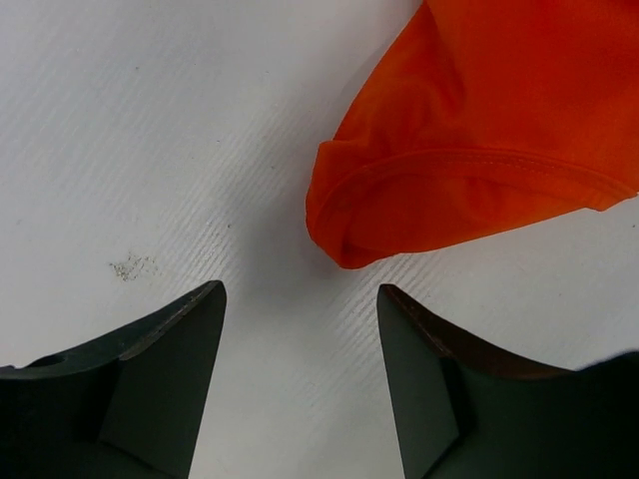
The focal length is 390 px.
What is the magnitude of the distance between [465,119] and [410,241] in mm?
55

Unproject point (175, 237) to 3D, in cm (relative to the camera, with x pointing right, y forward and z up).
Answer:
(-7.0, 19.6, 0.4)

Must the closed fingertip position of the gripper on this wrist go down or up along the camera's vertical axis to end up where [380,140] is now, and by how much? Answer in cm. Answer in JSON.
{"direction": "up", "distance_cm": 5.9}

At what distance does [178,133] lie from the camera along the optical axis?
0.614ft

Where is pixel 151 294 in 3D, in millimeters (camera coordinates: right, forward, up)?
(-85, 201, -26)

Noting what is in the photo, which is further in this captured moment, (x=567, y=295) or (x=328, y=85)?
(x=567, y=295)

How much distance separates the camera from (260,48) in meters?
0.18

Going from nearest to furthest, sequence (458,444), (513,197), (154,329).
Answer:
1. (458,444)
2. (154,329)
3. (513,197)

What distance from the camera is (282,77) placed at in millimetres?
184

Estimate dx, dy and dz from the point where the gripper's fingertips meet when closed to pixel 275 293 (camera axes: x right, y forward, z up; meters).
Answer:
(-0.015, 0.054, -0.008)

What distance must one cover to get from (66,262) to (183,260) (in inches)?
2.33

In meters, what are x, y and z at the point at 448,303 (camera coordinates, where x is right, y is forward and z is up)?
(0.071, 0.208, -0.031)

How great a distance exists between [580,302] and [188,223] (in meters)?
0.21

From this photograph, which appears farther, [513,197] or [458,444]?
[513,197]

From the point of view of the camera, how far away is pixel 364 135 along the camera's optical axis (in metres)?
0.16

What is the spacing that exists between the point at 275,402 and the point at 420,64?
18.2 cm

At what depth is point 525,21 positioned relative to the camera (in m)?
0.15

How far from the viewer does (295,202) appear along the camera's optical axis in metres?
0.20

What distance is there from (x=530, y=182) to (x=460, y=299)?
7.7 cm

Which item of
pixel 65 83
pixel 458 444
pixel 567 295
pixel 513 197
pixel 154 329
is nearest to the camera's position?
pixel 458 444

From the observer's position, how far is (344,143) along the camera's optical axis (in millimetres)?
164

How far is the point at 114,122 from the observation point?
7.28 inches

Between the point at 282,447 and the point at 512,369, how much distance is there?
188 millimetres

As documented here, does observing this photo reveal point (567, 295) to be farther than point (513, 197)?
Yes

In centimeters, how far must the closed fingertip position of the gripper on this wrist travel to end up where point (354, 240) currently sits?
3.9

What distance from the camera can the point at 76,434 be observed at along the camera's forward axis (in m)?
0.06

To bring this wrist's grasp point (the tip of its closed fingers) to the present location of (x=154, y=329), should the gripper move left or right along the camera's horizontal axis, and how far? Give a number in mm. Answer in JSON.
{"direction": "left", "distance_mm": 34}
